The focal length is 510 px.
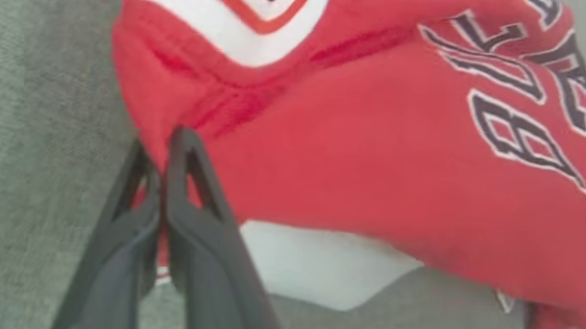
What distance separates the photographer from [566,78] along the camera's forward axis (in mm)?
276

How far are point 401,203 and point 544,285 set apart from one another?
0.340 feet

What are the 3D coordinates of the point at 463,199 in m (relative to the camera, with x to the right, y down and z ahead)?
(0.055, 0.011, 0.190)

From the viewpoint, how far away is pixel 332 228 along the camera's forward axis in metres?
0.161

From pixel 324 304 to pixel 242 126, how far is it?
8.6cm

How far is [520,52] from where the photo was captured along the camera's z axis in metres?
0.267

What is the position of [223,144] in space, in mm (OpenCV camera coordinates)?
(-18, -5, 133)

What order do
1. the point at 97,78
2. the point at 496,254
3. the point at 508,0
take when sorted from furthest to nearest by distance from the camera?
the point at 508,0 > the point at 496,254 > the point at 97,78

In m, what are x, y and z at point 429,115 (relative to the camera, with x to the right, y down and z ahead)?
(0.045, -0.017, 0.187)

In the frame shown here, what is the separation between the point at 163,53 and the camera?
0.115m

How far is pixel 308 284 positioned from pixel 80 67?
0.350 ft

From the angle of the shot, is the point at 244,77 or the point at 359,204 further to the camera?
the point at 359,204

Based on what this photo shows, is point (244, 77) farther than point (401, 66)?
No

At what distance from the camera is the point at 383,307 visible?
21.8cm

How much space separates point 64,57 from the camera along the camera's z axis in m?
0.129

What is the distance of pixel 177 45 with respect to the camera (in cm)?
11.7

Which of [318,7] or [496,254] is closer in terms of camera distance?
[318,7]

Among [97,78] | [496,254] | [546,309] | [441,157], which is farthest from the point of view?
[546,309]

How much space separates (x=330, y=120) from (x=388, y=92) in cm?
3.0

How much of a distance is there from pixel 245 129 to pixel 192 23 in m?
0.033

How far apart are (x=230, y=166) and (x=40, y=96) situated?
55mm

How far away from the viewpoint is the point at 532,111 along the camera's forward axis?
239mm

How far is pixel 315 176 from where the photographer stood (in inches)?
5.96
